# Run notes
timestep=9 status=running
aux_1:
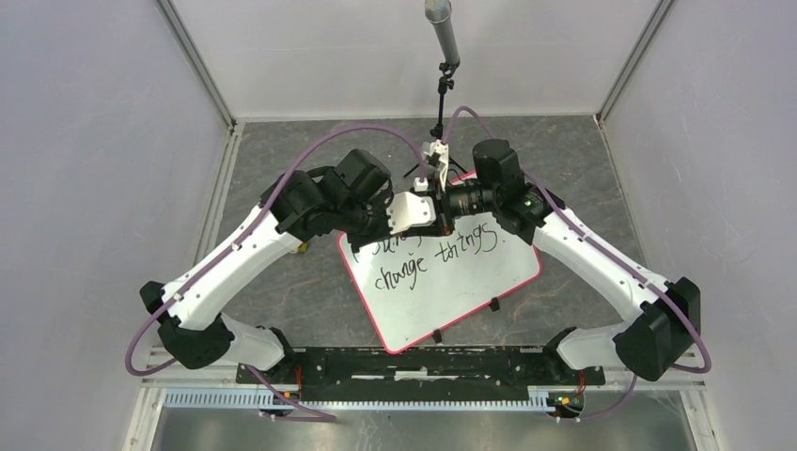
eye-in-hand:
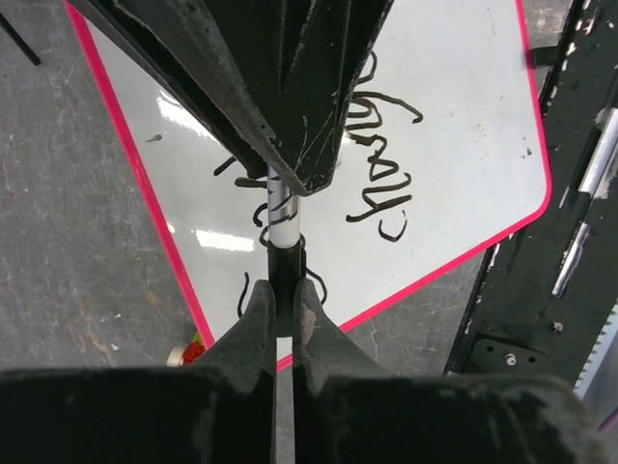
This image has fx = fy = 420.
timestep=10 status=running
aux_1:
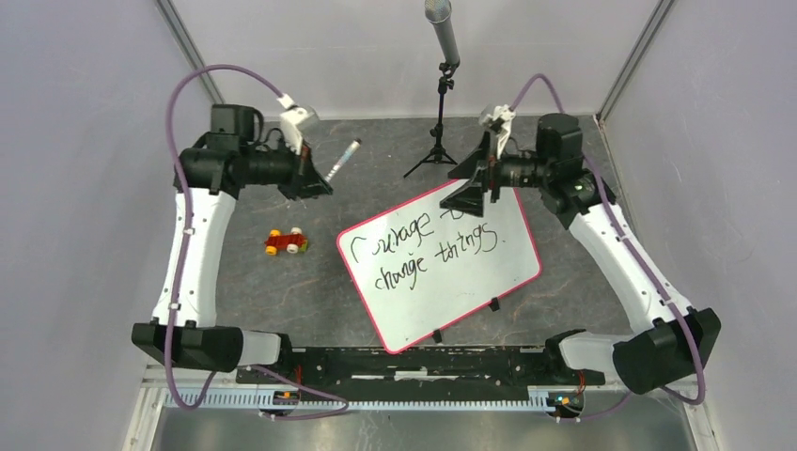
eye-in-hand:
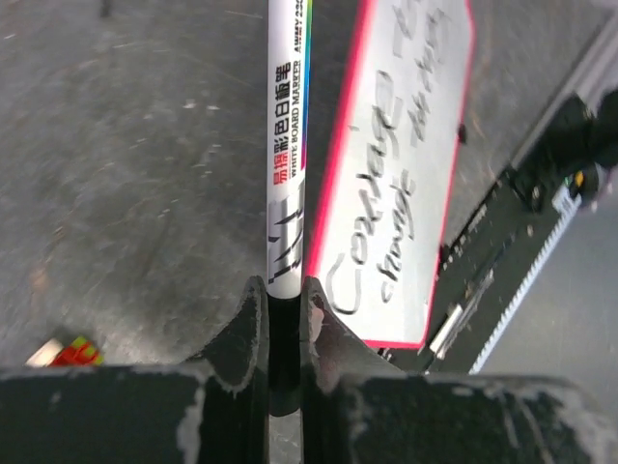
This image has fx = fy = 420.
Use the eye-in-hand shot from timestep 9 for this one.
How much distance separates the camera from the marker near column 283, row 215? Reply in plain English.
Estimated at 123 mm.
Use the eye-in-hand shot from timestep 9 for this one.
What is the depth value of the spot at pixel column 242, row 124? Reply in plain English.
It's roughly 85 mm from the lens.
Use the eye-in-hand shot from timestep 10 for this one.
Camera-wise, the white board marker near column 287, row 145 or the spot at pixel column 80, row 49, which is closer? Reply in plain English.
The white board marker near column 287, row 145, I think.
